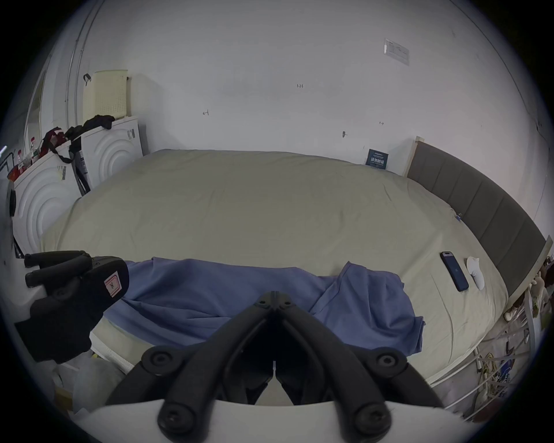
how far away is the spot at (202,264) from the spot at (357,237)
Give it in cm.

They're about 35.1 cm apart.

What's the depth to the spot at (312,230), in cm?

I'd say 38.6 cm.

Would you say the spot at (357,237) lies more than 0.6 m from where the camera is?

No

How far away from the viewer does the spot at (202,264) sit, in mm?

Roughly 253 mm from the viewpoint.

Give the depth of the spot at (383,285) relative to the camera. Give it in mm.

Its depth is about 209 mm.

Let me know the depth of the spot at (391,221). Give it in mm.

Around 443 mm.

